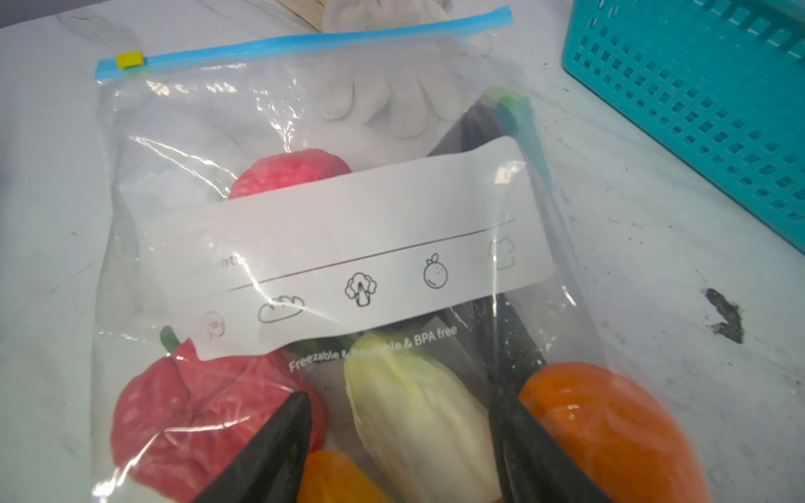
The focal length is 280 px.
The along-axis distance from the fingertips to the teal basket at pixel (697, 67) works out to 0.145 metres.
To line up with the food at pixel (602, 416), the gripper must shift right.
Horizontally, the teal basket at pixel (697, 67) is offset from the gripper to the right.
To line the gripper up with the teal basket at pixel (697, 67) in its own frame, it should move 0.195 metres right and 0.101 metres up.
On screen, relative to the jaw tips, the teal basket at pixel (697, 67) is higher.
